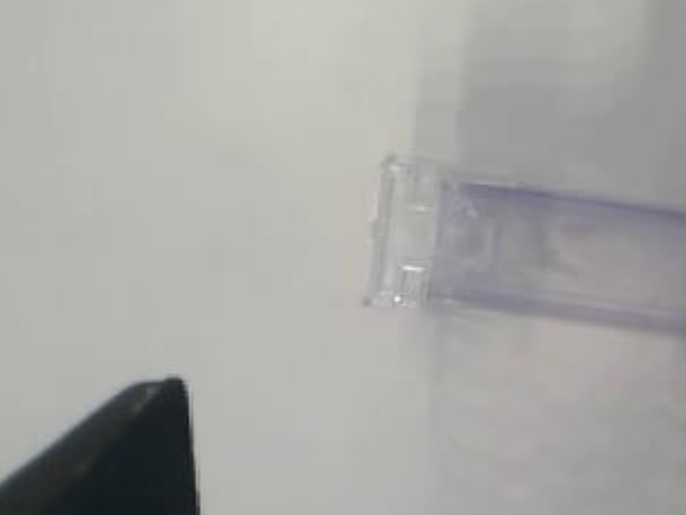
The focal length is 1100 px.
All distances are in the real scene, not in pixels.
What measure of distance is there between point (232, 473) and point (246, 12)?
0.127 meters

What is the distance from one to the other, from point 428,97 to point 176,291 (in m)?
0.085

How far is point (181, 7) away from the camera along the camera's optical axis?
0.915 ft

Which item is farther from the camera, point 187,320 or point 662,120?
point 187,320

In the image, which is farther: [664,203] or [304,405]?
[304,405]

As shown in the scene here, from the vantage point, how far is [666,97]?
269mm

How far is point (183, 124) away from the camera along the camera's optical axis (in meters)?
0.288

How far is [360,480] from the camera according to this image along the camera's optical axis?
1.029 ft

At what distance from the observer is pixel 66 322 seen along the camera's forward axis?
310 mm

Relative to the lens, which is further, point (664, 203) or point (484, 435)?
point (484, 435)

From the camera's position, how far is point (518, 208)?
0.927ft

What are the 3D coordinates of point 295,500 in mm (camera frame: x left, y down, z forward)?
(12, 67, 318)

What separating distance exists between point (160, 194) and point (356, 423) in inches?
3.20

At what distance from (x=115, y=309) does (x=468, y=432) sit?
0.329ft

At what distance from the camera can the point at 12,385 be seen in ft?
1.042

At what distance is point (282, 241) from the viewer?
29.4cm

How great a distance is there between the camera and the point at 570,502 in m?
0.308

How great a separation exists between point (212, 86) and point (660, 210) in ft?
0.391

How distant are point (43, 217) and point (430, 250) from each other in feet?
0.331

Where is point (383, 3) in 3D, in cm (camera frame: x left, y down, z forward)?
(-1.0, -6.3, 27.2)

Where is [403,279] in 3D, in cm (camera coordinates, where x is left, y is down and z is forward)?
(-1.6, 0.6, 29.3)
